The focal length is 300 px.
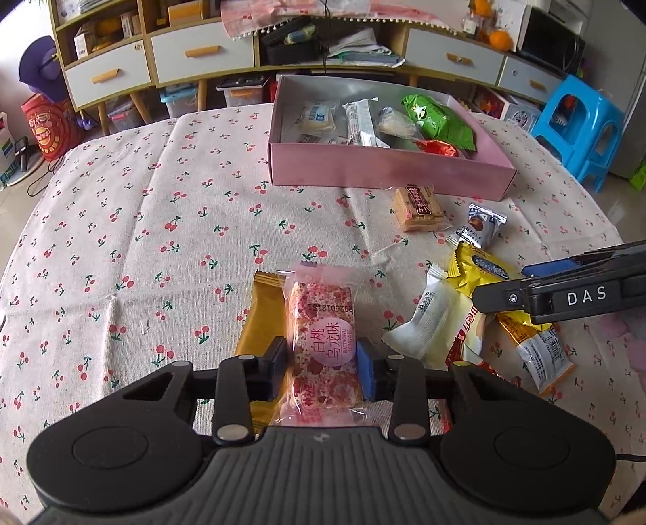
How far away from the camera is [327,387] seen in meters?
0.136

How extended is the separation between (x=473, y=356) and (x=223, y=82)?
3.830 feet

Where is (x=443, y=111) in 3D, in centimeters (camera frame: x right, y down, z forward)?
(15.0, -20.0, 30.7)

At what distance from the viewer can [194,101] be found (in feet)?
3.144

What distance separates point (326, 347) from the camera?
0.475ft

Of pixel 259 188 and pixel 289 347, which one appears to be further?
pixel 259 188

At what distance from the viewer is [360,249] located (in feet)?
0.748

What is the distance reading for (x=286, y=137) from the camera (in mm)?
313

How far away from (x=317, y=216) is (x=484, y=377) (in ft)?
0.619

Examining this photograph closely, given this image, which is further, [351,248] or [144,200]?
[144,200]

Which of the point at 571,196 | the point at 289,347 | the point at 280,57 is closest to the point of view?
the point at 289,347

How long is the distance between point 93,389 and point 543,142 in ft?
5.600

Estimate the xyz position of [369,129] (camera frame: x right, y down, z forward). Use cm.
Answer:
(5.0, -14.7, 27.9)

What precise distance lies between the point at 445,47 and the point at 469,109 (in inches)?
15.50

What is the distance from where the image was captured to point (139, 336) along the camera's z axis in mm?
177

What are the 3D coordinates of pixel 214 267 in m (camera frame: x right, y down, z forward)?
(-0.077, -0.005, 0.211)

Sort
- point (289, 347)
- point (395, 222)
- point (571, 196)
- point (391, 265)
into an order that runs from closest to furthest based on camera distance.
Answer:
point (289, 347)
point (391, 265)
point (395, 222)
point (571, 196)

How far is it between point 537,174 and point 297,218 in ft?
1.189

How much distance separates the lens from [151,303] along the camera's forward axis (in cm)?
19.1

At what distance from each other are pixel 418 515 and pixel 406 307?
0.171 meters

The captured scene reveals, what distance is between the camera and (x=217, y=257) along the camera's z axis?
0.710 feet

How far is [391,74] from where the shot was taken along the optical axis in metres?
0.950

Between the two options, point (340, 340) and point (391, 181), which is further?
point (391, 181)
